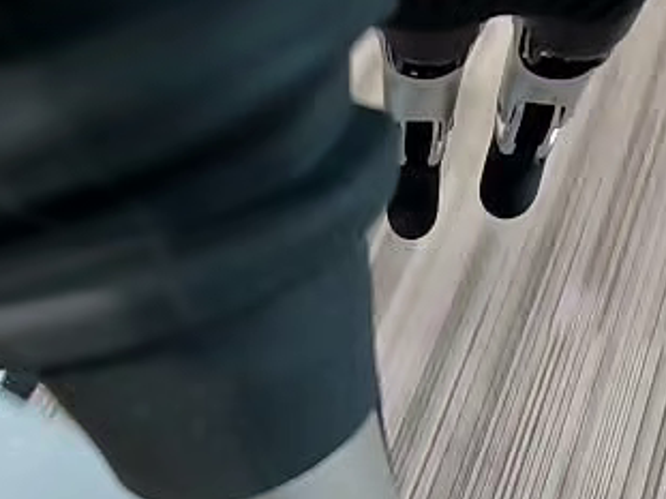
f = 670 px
Using depth, how far is the spot at column 153, row 384 from the spot at column 619, row 258 (centimetres)? Round it. Write numbers in words. -> sixty-five centimetres
The spot at column 448, row 48 and the spot at column 268, row 474: which of them is farther from the lens? -> the spot at column 448, row 48
How far does the spot at column 619, row 258 lie from the point of view of this shot (centimetres)? Round it. Write numbers in words. -> sixty-four centimetres
quick q: the spot at column 153, row 384 farther from cam than the spot at column 634, row 328? -> nope
If I'm looking through this camera, how far away is the spot at column 255, row 363 (centimetres)? Round it. Write numbers in words. -> six centimetres
how far away is the spot at column 343, row 427 from the camera in this shot
Give it in centimetres. Round it. Write numbers in words. -> seven centimetres
